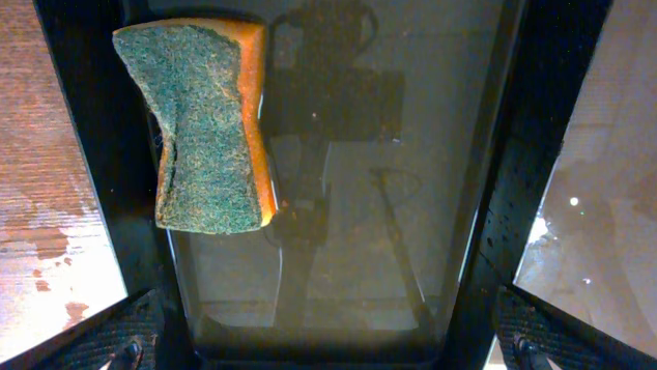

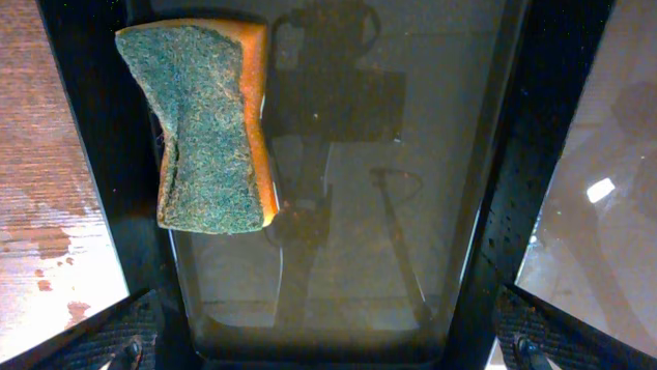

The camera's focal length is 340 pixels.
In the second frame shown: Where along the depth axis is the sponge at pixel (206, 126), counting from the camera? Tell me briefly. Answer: Looks like 13.0 centimeters.
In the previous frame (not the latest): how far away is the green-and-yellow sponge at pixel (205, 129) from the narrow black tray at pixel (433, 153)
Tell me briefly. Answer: 11.2 centimeters or so.
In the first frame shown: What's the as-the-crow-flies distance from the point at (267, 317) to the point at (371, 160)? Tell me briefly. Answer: ~12.9 centimeters
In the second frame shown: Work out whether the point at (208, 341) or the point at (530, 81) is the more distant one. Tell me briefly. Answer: It would be the point at (208, 341).
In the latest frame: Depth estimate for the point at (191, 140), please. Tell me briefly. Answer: Somewhere near 13.1 centimeters.
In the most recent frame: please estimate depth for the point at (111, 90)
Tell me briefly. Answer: Close to 14.1 centimeters.
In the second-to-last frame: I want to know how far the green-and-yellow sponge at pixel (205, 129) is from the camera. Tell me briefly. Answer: Close to 13.1 centimeters.
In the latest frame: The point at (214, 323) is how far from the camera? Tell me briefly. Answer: Approximately 22.8 centimeters.
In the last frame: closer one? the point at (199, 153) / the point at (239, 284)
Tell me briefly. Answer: It looks like the point at (199, 153) is nearer.
